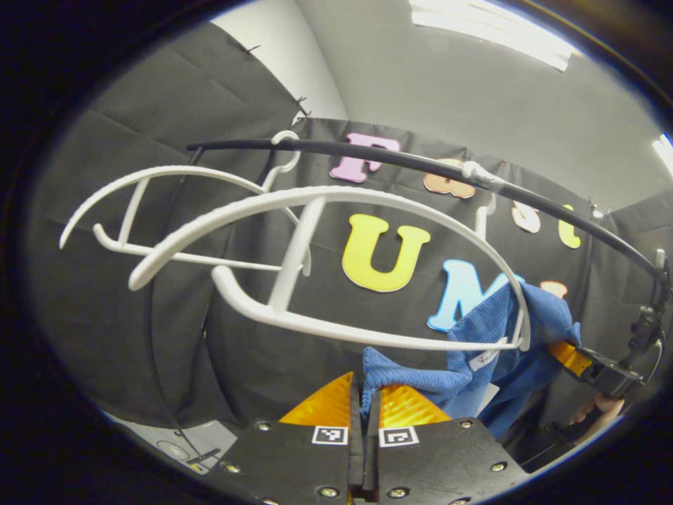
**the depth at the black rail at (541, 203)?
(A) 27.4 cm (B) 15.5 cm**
(B) 15.5 cm

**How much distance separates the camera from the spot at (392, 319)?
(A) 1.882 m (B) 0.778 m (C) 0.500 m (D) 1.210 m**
(B) 0.778 m

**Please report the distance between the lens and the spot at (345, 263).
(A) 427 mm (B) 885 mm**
(B) 885 mm

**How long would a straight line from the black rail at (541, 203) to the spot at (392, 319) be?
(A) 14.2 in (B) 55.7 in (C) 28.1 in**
(C) 28.1 in

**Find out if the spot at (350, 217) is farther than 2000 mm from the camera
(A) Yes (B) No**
(B) No

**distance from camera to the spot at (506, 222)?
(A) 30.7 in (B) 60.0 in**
(A) 30.7 in

